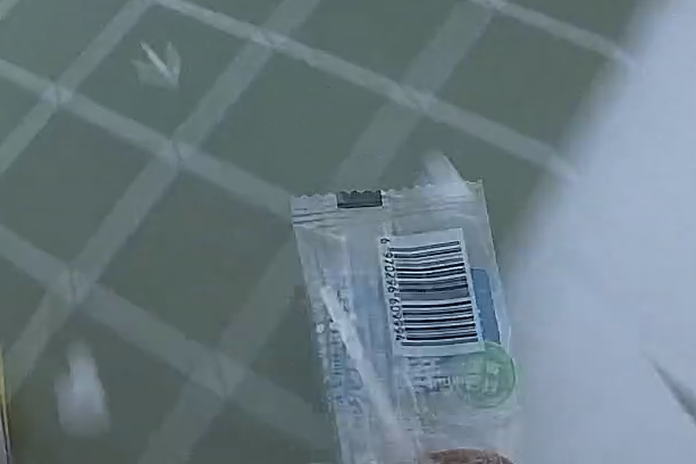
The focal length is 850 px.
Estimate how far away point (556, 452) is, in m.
0.192
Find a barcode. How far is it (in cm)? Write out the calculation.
Position in the image: (430, 304)
Edge pixels: (420, 235), (440, 355)
Apparent span = sqrt((440 - 420)**2 + (355 - 235)**2) = 122 px
Real span ~ 2.0 cm
Distance = focal length * real span / apparent span = 850 * 2.0 / 122 = 13.9 cm
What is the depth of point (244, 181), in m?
0.224
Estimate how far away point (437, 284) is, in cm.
13.6
